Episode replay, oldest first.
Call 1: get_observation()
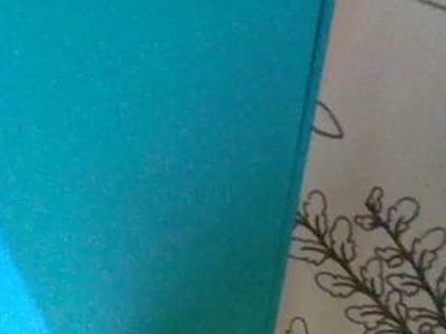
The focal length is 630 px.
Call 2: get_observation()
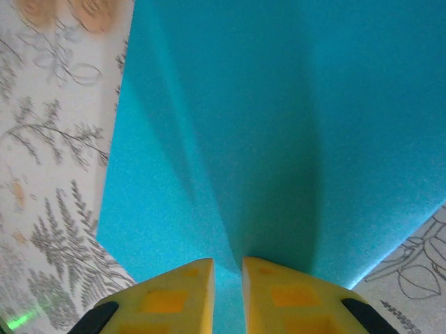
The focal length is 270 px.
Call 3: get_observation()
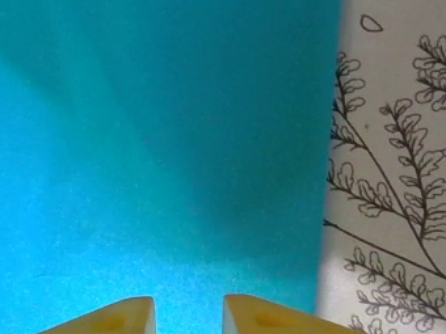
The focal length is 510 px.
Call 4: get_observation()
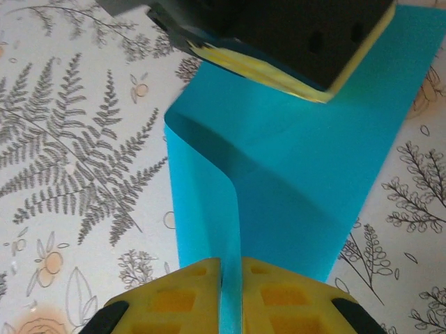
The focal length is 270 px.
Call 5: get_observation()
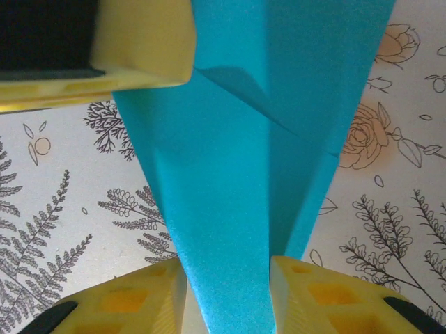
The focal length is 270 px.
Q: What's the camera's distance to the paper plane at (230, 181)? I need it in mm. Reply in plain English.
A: It's 98 mm away.
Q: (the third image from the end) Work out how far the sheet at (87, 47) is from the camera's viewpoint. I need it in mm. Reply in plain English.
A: Estimated at 98 mm.
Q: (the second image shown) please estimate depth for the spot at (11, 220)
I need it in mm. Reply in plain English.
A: I'd estimate 201 mm.
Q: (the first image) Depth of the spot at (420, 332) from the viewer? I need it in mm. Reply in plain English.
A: About 65 mm from the camera.
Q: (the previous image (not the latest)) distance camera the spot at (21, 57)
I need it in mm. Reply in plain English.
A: I'd estimate 181 mm.
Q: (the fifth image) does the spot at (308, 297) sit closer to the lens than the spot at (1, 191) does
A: Yes.
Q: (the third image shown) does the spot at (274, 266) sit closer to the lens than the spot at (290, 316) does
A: No.
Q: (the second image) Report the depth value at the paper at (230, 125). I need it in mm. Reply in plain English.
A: Around 81 mm.
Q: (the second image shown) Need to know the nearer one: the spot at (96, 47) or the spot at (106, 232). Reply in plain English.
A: The spot at (96, 47) is closest.
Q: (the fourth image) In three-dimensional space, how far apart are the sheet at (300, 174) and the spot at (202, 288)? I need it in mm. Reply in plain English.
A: roughly 66 mm
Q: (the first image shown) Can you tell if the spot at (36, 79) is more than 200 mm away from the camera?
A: No.
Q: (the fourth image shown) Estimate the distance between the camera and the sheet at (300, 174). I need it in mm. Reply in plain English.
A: The sheet at (300, 174) sits about 115 mm away.
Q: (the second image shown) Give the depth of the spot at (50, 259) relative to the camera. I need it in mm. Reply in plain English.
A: Approximately 183 mm.
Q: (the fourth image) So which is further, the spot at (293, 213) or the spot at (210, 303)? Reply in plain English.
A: Probably the spot at (293, 213).
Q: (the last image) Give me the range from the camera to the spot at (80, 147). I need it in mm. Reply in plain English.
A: Depth: 112 mm.
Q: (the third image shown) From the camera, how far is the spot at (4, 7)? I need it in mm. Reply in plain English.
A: Looks like 97 mm.
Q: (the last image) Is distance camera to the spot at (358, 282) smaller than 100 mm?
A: Yes.
